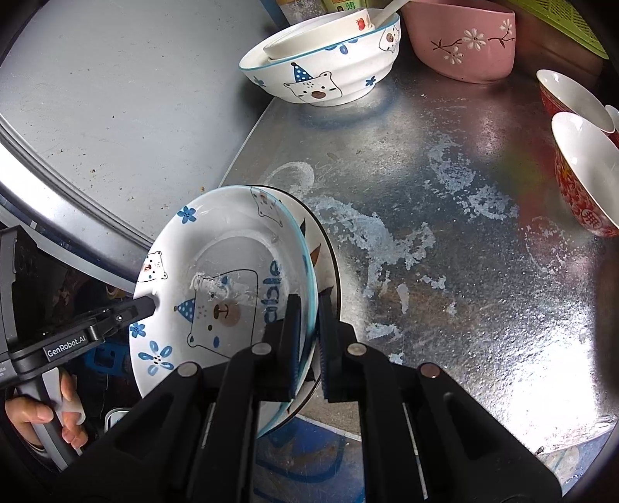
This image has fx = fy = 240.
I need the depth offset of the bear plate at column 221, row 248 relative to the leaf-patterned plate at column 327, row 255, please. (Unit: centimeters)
The bear plate at column 221, row 248 is farther by 5.5 cm.
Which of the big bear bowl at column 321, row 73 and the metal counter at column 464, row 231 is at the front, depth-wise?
The metal counter is closest.
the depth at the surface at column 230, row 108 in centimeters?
31.5 cm or so.
